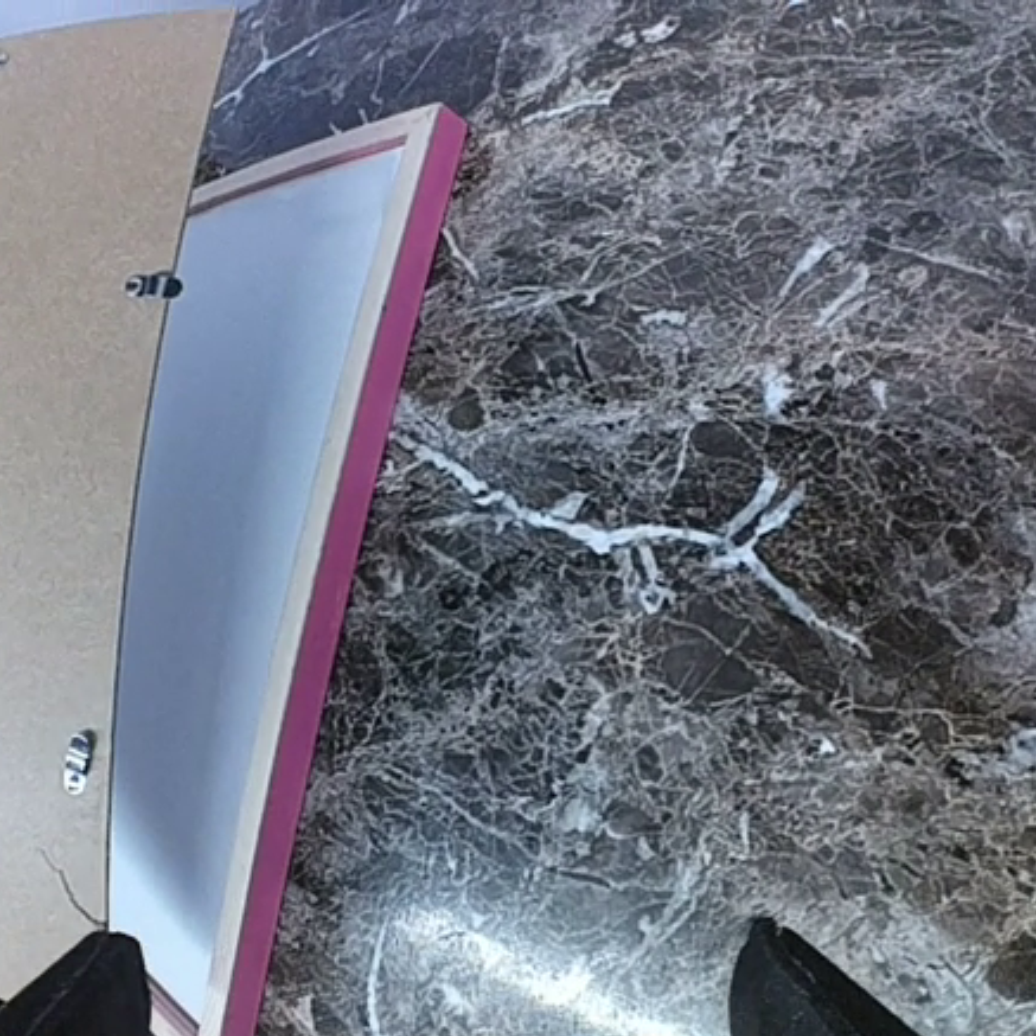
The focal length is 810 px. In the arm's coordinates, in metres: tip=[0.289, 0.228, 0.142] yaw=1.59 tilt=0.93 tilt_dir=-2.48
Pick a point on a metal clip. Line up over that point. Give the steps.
Metal clip: at (81, 747)
Spot straight below the gripper: (758, 862)
Offset right in the image ≈ -0.194 m
Offset up in the image ≈ 0.033 m
Image right, in the arm's axes = (cos(yaw), sin(yaw)) = (cos(1.59), sin(1.59)) = (-0.019, 1.000)
Image up, in the arm's axes = (-sin(yaw), cos(yaw)) = (-1.000, -0.019)
Move = offset right × image right + offset up × image up = -0.194 × (-0.019, 1.000) + 0.033 × (-1.000, -0.019) = (-0.029, -0.195) m
Goal = tip + move = (0.289, 0.228) + (-0.029, -0.195) = (0.260, 0.033) m
Distance to move = √((-0.029)² + (-0.195)²) = 0.197 m
Lined up already (within 0.02 m)? 0.197 ≥ 0.02, so no
